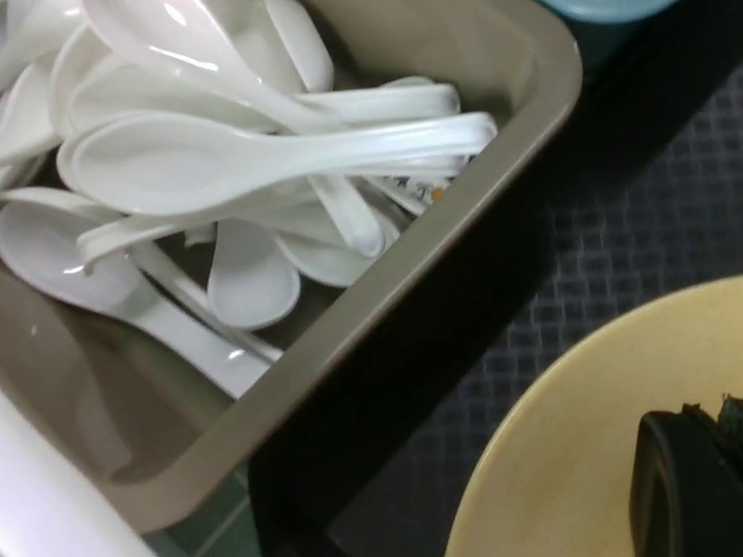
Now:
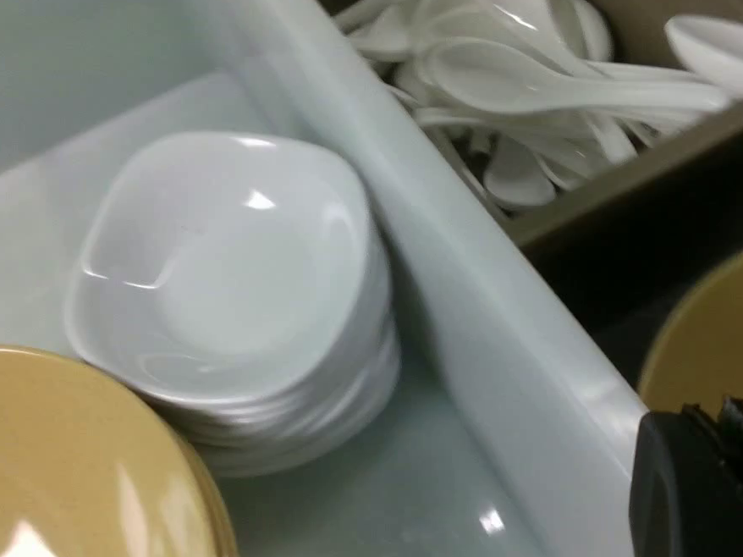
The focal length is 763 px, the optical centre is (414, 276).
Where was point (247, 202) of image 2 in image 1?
out of view
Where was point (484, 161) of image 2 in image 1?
[207, 253]
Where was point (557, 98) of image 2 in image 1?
[266, 171]
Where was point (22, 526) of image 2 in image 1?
out of view
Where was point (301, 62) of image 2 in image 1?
out of view
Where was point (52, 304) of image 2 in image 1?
out of view
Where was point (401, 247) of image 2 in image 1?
hidden
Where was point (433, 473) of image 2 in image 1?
out of view
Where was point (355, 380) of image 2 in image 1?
out of view
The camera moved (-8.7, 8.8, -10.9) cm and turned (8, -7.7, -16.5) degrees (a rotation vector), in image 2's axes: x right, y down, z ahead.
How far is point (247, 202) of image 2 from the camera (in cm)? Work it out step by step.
In image 1: out of view, so can't triangulate
Estimated depth: about 35.2 cm
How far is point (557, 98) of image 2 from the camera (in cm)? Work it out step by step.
In image 1: (266, 171)
Lens distortion: small
Without the rotation = (266, 171) rotated by (-8, 7.7, 16.5) degrees = (390, 256)
Shift in x = 390 - 557 = -167 px
Pixels from centre = 390 - 414 = -24 px
Depth = (focal length * move right - pixels from centre * move ahead) / shift = (763 * (-8.7) - (-24) * (-10.9)) / (-167) = (-6638.1 - 261.6) / (-167) = -6899.7 / (-167) = 41.3 cm
